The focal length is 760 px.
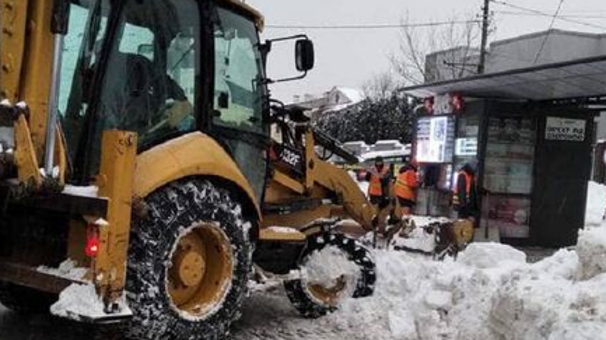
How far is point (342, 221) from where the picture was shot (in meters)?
7.66

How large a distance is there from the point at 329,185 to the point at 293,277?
122 centimetres

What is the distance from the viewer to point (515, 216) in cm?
1281

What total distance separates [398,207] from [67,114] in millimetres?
4615

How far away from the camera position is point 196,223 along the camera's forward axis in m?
5.18

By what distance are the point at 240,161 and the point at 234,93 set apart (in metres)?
0.56

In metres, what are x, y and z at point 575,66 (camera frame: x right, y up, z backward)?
(3.42, 1.30, -9.54)

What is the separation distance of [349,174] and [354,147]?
2413cm

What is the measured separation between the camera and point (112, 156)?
466 cm

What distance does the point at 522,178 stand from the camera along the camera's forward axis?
1284 cm

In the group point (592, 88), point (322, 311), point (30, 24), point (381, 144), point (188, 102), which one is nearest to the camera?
point (30, 24)

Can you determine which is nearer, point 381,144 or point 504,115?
point 504,115

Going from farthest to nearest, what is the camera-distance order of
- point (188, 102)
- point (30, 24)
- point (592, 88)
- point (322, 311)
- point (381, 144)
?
point (381, 144) → point (592, 88) → point (322, 311) → point (188, 102) → point (30, 24)

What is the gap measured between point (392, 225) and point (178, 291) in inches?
154

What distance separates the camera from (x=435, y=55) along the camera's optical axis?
38335 millimetres

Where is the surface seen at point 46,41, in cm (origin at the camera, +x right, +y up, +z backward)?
(-161, 81, -469)

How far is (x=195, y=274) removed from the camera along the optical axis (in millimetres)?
5408

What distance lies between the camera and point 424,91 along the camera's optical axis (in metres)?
14.1

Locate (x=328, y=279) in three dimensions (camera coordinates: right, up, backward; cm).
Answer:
(23, -98, -692)

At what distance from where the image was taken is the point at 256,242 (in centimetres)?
605

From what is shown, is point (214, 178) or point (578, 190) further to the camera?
point (578, 190)

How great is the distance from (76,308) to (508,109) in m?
9.52

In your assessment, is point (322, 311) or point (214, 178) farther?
point (322, 311)
